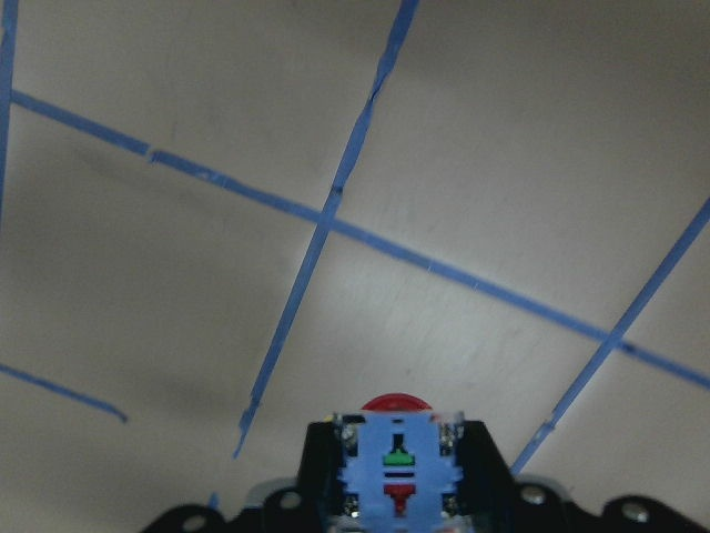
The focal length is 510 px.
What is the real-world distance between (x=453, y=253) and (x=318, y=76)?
0.156 m

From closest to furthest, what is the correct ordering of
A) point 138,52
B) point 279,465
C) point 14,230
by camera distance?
point 138,52 → point 14,230 → point 279,465

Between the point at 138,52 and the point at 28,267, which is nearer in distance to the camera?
the point at 138,52

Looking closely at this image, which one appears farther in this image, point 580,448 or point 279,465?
point 279,465

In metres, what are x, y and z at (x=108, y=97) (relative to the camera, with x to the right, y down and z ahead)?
(-0.173, -0.113, 0.349)

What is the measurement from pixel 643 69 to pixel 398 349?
26.0cm

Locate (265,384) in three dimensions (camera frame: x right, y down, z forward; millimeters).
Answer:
(-82, 105, 442)

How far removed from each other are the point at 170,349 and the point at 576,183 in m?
0.344

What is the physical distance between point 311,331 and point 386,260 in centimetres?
8.9

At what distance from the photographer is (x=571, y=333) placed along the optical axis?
401 millimetres

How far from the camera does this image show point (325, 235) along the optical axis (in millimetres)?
380

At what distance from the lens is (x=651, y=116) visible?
330 mm

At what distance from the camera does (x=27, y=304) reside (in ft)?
1.395

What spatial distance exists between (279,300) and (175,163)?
0.418ft

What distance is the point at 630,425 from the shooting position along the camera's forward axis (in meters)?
0.434

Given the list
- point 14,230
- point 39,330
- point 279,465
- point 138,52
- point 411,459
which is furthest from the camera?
point 279,465

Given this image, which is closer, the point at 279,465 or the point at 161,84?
the point at 161,84

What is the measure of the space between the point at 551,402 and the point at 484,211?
0.596ft

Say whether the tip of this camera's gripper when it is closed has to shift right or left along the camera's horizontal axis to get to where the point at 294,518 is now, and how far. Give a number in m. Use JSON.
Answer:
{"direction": "left", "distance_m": 0.025}

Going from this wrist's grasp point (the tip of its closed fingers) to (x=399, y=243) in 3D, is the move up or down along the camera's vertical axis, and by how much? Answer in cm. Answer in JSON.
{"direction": "up", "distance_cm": 7.5}

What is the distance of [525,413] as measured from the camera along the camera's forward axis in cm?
43.6

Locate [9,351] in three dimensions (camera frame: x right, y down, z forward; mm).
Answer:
(-308, 77, 447)

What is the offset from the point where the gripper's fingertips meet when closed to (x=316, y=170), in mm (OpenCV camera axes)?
(-42, -125, 200)

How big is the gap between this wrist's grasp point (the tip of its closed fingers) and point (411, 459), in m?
0.025

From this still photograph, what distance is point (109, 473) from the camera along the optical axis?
501 mm

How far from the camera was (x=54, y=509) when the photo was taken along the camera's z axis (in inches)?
20.79

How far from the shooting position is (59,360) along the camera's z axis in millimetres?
447
